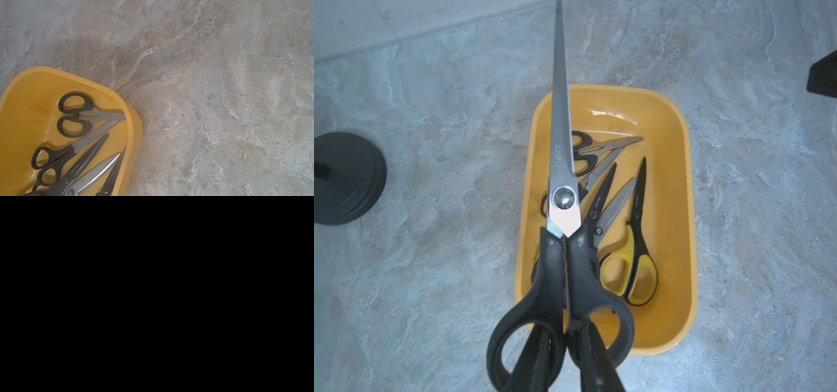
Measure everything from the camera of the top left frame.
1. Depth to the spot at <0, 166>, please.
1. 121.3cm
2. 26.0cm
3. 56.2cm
2
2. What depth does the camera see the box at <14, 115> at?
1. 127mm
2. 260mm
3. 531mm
2
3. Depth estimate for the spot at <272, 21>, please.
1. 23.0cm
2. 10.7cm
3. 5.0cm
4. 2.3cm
1
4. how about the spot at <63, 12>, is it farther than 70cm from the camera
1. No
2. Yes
1
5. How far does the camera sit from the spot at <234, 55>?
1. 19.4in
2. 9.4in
2
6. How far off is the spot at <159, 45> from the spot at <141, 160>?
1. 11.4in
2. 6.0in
2
